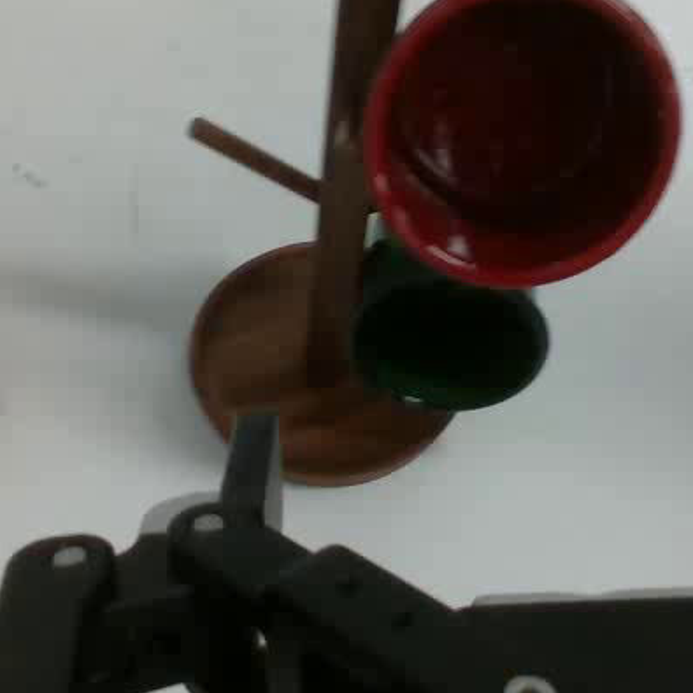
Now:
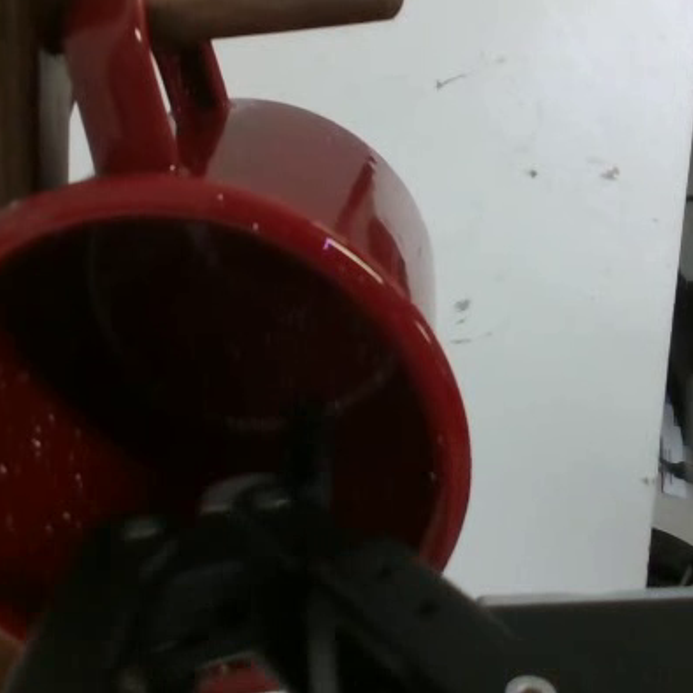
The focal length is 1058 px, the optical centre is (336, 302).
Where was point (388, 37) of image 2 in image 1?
hidden
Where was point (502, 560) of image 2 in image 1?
[680, 355]
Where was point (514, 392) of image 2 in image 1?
[662, 241]
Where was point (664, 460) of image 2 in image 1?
out of view
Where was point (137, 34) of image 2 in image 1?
out of view
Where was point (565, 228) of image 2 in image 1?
hidden
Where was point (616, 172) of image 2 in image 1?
out of view
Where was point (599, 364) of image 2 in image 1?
out of view
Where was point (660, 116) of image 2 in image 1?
out of view
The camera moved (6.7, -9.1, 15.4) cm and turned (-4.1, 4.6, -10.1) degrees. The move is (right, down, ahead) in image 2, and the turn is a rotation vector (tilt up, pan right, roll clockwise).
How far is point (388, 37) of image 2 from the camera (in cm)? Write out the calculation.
Same point in image 1: hidden, so can't triangulate
Estimated depth ~ 57.3 cm
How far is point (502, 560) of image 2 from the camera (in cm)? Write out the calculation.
Same point in image 1: (680, 355)
Lens distortion: small
Corrected for the turn = (680, 355) rotated by (4.1, -4.6, 10.1) degrees = (580, 330)
Parallax in y = 330 - 560 = -230 px
Pixels from centre = 330 - 302 = 28 px
Depth = (focal length * move down - pixels from centre * move ahead) / parallax = (1058 * (-9.1) - 28 * 15.4) / (-230) = (-9627.8 - 431.2) / (-230) = -10059 / (-230) = 43.7 cm
